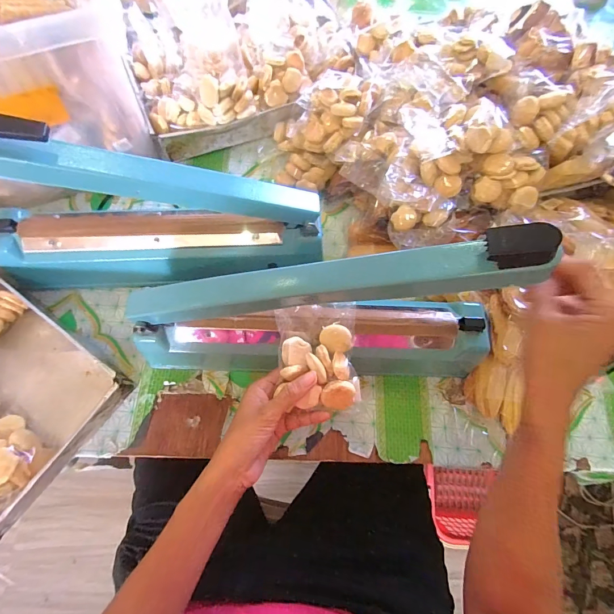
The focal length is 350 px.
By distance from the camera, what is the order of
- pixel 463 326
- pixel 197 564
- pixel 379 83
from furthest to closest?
pixel 379 83, pixel 463 326, pixel 197 564

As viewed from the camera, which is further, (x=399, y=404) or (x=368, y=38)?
(x=368, y=38)

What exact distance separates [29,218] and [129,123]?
0.553 feet

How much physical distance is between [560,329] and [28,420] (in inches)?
21.54

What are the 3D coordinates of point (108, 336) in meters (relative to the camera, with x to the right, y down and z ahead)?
(-0.255, 0.038, 0.454)

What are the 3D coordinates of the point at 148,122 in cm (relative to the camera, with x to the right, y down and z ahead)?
(-22.1, -25.7, 49.1)

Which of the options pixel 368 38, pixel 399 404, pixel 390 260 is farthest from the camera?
pixel 368 38

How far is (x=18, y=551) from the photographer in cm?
90.1

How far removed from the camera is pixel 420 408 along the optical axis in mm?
428

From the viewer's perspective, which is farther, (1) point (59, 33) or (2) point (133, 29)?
(2) point (133, 29)

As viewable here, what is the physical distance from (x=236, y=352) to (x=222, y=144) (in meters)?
0.330

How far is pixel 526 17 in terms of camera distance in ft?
1.519

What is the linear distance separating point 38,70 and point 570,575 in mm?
1423

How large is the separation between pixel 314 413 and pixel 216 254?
0.230 m

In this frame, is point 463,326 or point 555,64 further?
point 555,64

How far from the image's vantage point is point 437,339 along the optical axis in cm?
39.3

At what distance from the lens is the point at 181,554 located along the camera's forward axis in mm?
312

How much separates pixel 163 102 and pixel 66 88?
0.133 metres

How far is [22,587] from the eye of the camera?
0.891 meters

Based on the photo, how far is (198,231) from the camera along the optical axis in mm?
427

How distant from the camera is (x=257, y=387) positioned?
0.366 m

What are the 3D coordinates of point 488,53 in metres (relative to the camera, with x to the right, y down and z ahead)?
(0.230, -0.321, 0.445)

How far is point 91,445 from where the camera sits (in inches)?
16.11
